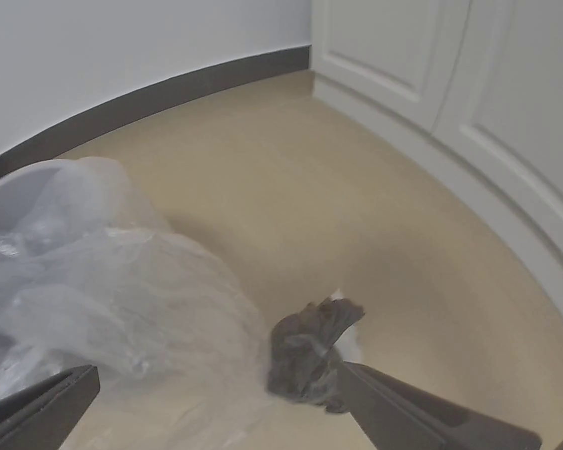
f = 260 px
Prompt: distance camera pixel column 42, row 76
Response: 42.9 centimetres

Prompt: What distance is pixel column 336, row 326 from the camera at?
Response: 19.0 centimetres

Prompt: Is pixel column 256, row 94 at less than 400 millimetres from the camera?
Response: no

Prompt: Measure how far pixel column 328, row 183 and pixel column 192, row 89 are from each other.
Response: 54.7 centimetres

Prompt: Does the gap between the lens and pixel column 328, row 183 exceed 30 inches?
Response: no

